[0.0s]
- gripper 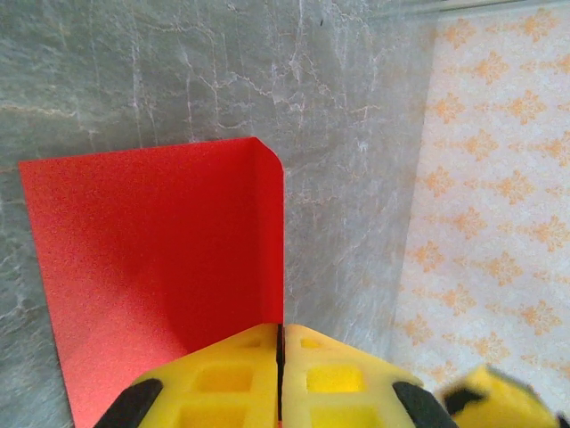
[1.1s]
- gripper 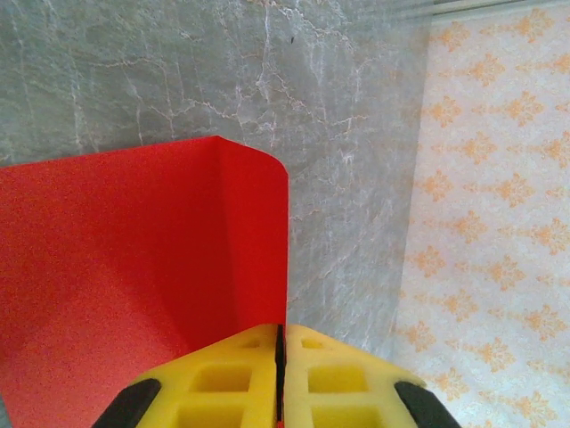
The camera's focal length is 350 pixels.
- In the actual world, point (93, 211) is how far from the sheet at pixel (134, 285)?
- It comes to 3.0 cm.
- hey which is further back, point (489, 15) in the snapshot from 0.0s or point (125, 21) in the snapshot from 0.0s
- Point (489, 15) in the snapshot from 0.0s, by depth.
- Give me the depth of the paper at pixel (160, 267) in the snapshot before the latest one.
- 11.2 cm.
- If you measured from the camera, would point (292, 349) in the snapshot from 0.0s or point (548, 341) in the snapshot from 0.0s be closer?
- The nearer one is point (292, 349) in the snapshot from 0.0s.
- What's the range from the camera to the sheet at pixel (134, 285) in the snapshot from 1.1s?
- Close to 11.8 cm.
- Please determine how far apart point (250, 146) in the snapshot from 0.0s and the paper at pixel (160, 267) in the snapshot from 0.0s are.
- Approximately 6.3 cm.
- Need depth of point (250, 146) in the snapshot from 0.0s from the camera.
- That's 14.7 cm.
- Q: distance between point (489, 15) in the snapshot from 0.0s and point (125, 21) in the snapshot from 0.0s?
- I'd say 75.2 cm.
